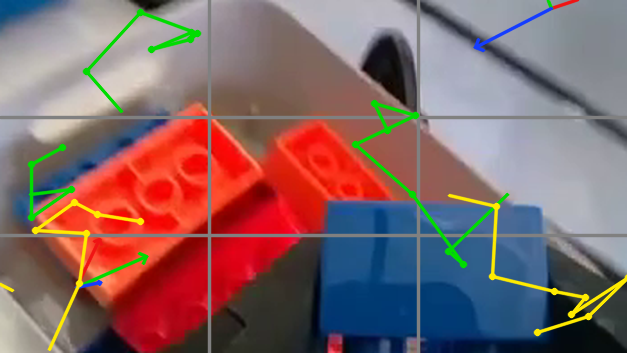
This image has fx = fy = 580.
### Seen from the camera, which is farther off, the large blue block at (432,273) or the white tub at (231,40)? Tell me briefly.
Looks like the white tub.

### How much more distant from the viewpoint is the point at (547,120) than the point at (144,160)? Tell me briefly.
Looks like 1.452 meters.

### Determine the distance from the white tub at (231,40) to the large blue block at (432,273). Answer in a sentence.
It's about 0.184 meters.

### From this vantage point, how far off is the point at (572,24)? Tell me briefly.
Maybe 1.927 meters.

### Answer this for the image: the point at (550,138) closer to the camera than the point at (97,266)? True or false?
false

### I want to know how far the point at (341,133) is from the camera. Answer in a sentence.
It's 0.243 meters away.

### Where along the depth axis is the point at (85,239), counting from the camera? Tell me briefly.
Maybe 0.178 meters.

